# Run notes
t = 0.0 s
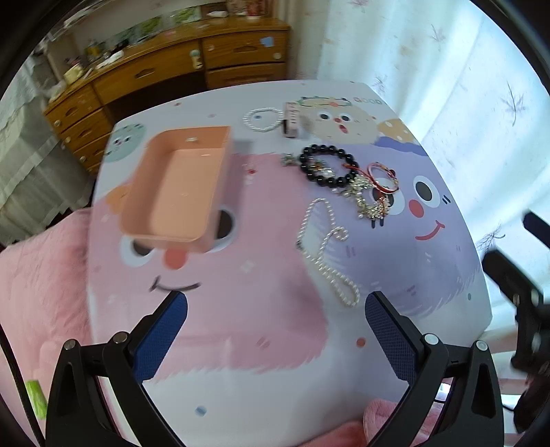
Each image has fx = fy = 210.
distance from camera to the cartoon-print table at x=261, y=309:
22.9 centimetres
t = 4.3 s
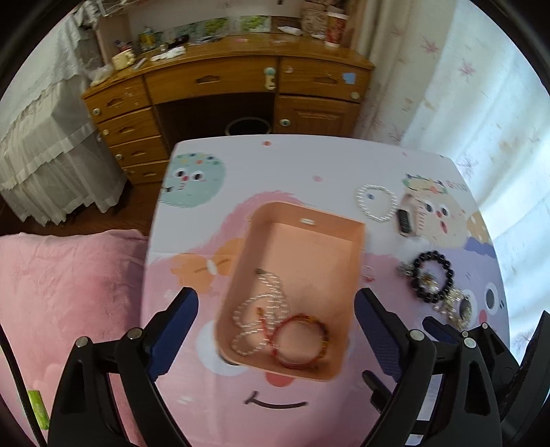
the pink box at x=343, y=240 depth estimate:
26.6 centimetres
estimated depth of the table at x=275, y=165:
32.8 centimetres
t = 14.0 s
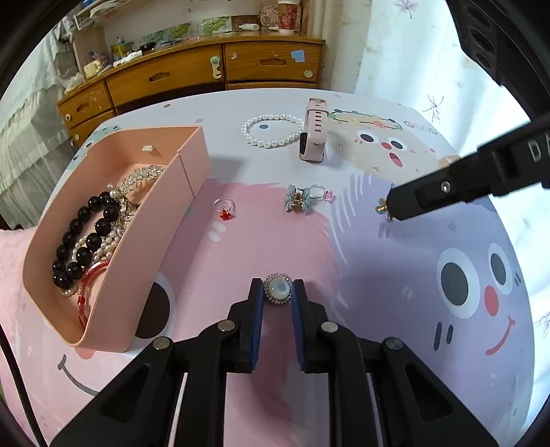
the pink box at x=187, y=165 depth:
14.3 centimetres
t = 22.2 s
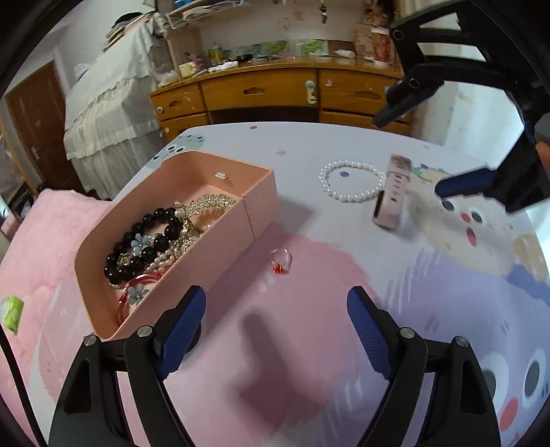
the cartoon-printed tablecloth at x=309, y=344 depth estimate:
12.1 centimetres
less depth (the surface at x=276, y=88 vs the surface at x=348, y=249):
the surface at x=348, y=249
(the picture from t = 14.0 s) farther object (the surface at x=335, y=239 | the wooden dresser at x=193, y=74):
the wooden dresser at x=193, y=74
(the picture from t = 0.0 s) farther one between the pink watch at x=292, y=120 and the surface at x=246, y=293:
the pink watch at x=292, y=120
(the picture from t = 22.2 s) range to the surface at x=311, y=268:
15.6 centimetres
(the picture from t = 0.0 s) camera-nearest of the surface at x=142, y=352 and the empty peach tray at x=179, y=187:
the surface at x=142, y=352
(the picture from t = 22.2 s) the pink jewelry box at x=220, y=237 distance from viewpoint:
14.0 centimetres
